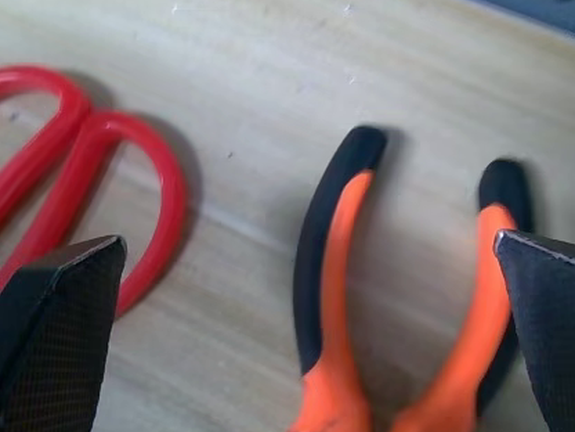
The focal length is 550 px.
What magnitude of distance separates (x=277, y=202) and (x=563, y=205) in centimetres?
8.2

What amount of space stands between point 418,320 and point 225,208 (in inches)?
2.47

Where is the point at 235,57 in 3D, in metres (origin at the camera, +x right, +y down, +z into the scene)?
(-0.017, -0.051, 0.173)

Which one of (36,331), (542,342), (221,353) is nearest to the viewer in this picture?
(36,331)

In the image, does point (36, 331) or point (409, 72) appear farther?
point (409, 72)

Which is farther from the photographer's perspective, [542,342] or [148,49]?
[148,49]

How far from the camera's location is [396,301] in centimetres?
15.2

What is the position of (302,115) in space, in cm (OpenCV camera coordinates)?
(0.4, -3.1, 16.8)

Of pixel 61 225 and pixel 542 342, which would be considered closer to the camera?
pixel 542 342

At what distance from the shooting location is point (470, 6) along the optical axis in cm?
17.5

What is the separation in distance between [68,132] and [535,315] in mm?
135

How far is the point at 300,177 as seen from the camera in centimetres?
16.3

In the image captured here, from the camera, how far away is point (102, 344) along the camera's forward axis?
89 millimetres

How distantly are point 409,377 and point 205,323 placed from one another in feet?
0.188

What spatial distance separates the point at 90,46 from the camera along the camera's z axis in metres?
0.176

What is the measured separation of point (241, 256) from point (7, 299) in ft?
0.298

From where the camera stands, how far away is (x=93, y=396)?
0.275ft

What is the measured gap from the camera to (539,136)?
164 millimetres

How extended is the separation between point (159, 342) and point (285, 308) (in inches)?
1.44

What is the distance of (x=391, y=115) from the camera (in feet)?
0.548

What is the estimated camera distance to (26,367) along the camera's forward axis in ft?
0.206

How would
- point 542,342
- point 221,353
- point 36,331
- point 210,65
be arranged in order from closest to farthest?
1. point 36,331
2. point 542,342
3. point 221,353
4. point 210,65

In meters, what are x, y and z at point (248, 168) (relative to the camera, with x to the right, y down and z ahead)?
(-0.012, -0.014, 0.164)
